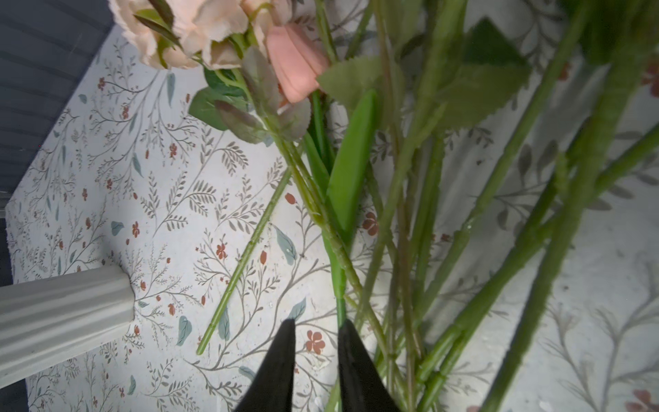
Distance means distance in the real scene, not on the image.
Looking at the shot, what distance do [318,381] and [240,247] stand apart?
11.0 centimetres

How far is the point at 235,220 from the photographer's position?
7.74 inches

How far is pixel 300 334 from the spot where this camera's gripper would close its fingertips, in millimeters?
85

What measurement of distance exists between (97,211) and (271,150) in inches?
11.79

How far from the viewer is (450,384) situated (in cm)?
12.3

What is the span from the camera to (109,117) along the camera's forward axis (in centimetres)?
29.7

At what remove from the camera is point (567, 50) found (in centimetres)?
9.6

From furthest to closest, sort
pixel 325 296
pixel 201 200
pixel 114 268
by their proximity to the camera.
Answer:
pixel 114 268
pixel 201 200
pixel 325 296

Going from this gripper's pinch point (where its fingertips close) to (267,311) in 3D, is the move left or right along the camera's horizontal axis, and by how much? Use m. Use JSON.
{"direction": "left", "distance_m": 0.039}

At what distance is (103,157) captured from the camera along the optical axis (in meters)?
0.305

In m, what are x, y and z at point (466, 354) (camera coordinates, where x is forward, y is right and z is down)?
(0.120, 0.078, 0.075)

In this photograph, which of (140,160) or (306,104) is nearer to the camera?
(306,104)

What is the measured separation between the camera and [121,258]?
28.4cm

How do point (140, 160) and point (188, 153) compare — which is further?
point (140, 160)

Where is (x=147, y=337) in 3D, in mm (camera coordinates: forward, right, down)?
(258, -190, 144)

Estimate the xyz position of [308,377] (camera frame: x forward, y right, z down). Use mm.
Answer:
(165, -6, 119)

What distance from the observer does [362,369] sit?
2.59 inches

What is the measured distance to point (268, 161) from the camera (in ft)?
0.592

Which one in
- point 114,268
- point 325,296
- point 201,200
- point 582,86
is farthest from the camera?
point 114,268

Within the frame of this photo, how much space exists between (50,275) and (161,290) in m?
0.326

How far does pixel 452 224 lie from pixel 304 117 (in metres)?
0.101

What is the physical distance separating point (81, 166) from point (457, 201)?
471mm

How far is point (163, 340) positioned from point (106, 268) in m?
0.110

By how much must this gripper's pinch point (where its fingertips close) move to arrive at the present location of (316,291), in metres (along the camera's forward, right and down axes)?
(0.067, 0.000, 0.009)

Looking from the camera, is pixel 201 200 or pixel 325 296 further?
pixel 201 200

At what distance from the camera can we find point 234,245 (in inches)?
7.76

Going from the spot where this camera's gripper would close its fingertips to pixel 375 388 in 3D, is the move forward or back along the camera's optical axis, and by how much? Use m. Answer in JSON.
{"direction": "back", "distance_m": 0.034}
